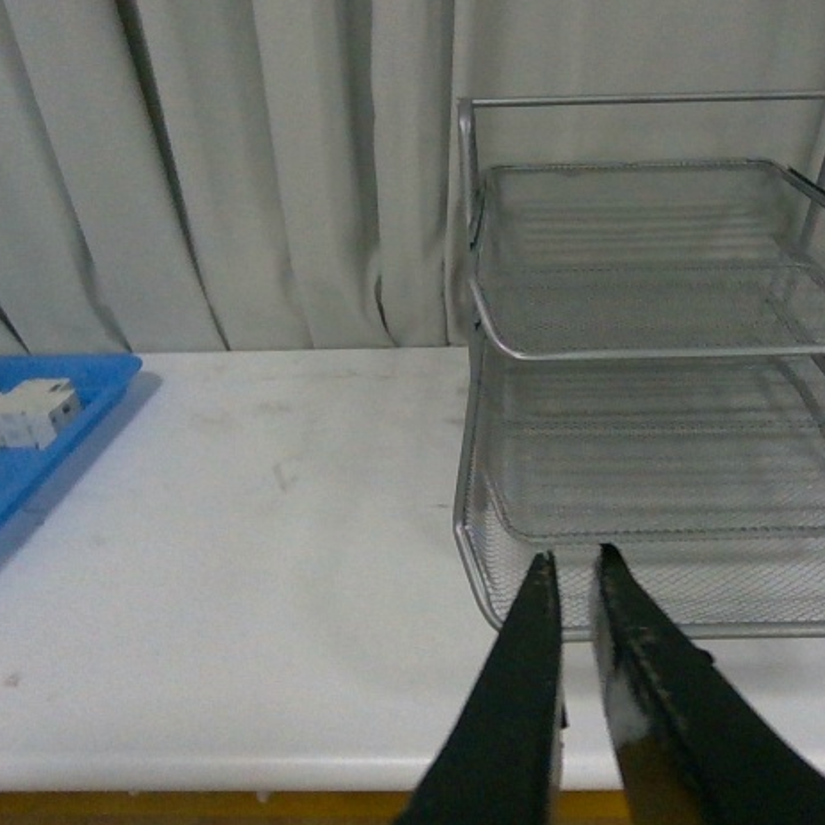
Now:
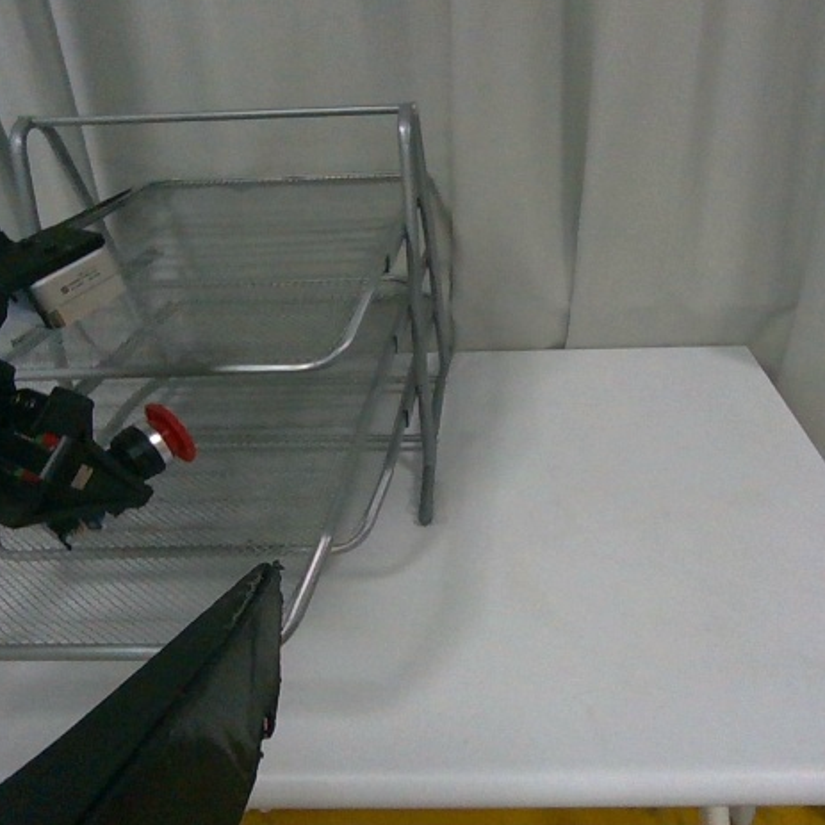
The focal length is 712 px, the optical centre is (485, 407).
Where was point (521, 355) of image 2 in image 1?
hidden
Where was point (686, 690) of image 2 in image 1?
hidden
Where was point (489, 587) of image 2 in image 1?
hidden
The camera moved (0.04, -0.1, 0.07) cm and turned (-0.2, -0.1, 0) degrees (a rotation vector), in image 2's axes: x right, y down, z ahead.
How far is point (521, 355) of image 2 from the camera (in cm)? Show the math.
Same point in image 1: hidden, so can't triangulate
Estimated depth ≈ 74.0 cm
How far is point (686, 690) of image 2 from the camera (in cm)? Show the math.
Same point in image 1: hidden, so can't triangulate
Estimated depth ≈ 39.2 cm
